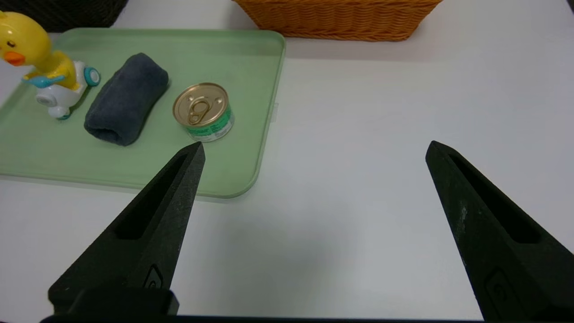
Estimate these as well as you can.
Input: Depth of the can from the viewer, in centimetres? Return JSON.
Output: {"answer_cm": 32.8}
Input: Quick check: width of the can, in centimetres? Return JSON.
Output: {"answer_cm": 6.2}
